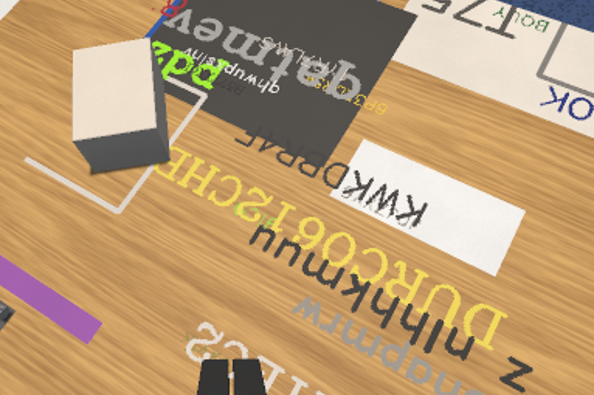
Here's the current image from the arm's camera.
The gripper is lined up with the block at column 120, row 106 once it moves 4.0 centimeters to the left and 4.7 centimeters up.
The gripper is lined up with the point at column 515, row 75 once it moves 11.8 centimeters to the right and 5.5 centimeters up.
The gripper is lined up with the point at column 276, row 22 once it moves 2.4 centimeters to the right and 7.4 centimeters up.
